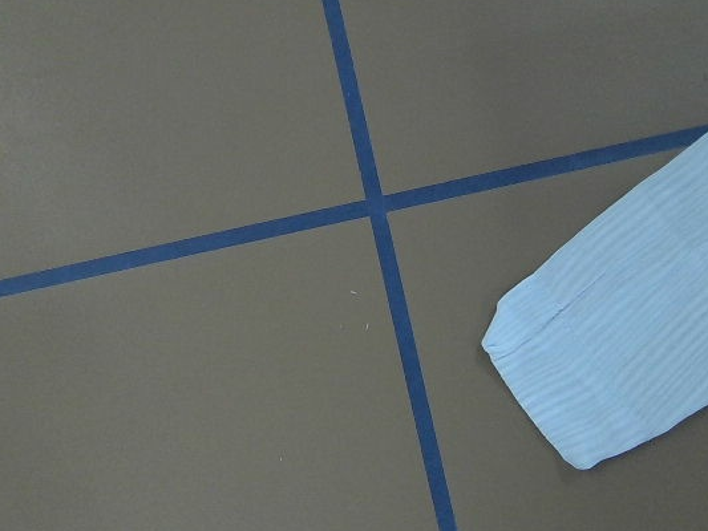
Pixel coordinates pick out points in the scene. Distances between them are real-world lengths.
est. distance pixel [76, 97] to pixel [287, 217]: 14.8cm
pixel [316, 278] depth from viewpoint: 36.1cm
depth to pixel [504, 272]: 36.0cm
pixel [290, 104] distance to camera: 37.0cm
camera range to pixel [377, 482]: 35.1cm
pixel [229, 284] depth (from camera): 36.2cm
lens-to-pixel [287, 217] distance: 36.4cm
